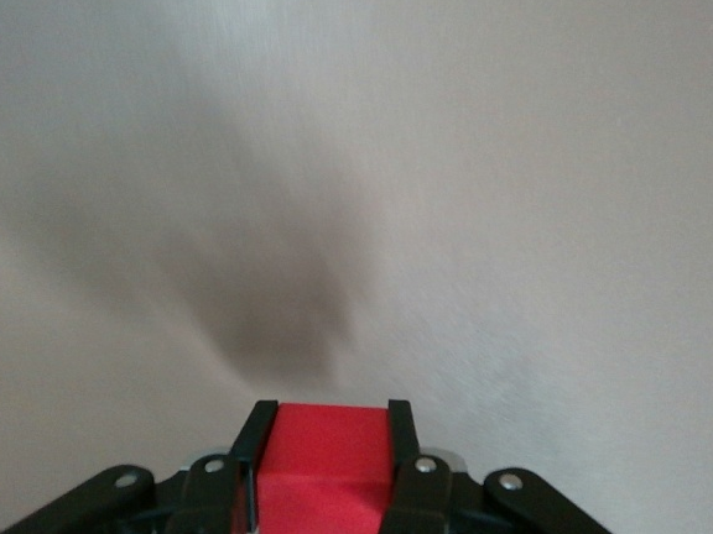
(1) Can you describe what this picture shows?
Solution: A black gripper with silver screws has a bright red block between its fingers, in front of a plain pale grey surface with a soft dark shadow on it.
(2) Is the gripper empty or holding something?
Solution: Holding something
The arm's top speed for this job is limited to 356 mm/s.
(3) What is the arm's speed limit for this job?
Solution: The arm's speed limit is 356 mm/s.
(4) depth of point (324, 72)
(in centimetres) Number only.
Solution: 17.8
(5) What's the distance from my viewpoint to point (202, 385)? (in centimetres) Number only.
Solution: 20.3
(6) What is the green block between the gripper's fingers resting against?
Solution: The block between the fingers is red, not green, and it sits against the black fingers on either side.
